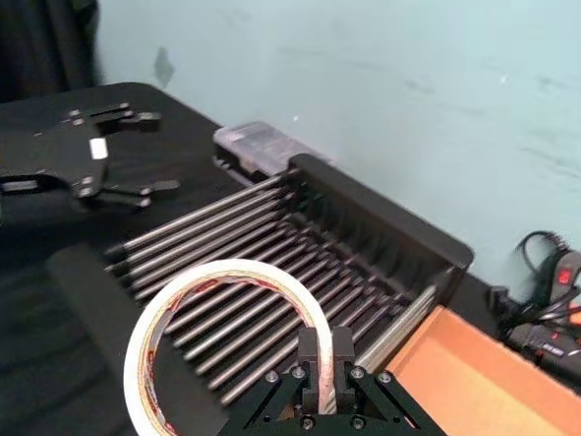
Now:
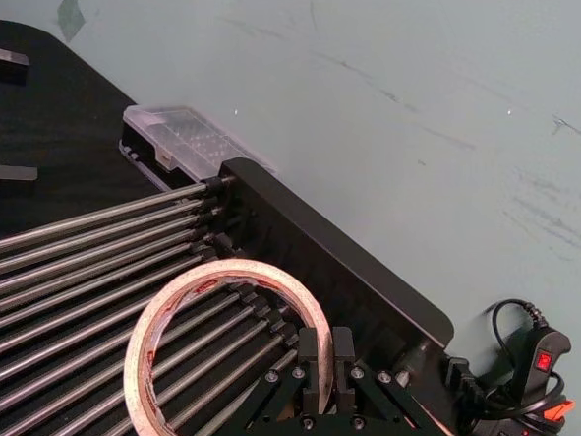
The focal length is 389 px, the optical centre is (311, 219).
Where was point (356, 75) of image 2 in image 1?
[381, 72]
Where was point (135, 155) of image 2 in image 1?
[226, 165]
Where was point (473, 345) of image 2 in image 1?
[514, 277]
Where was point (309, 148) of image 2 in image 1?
[356, 136]
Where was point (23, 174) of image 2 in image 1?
[168, 185]
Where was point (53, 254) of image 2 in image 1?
[190, 234]
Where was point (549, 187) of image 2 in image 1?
[547, 133]
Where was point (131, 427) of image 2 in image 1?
[252, 336]
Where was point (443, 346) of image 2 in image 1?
[464, 268]
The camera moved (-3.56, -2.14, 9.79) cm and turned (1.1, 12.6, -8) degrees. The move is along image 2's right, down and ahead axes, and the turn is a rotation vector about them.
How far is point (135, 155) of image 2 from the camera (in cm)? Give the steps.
Match in image 1: (226, 165)
Lens distortion: small
With the camera's turn undone = (226, 165) rotated by (-1.1, -12.6, 8) degrees = (140, 150)
Parallax in x = 140 − 135 = 5 px, too small to triangulate
Depth by eye ≈ 41.4 cm
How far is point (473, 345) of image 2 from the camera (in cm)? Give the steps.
Match in image 1: (514, 277)
Lens distortion: small
With the camera's turn undone = (514, 277) rotated by (-1.1, -12.6, 8) degrees = (406, 300)
Parallax in x = 406 − 473 = -67 px
Pixels from centre = 406 − 311 = 95 px
Depth = (focal length × move right − pixels from centre × move ahead) / parallax = (389 × (-3.56) − 95 × 9.79) / (-67) = (-1384.84 − 930.05) / (-67) = -2314.89 / (-67) = 34.6 cm
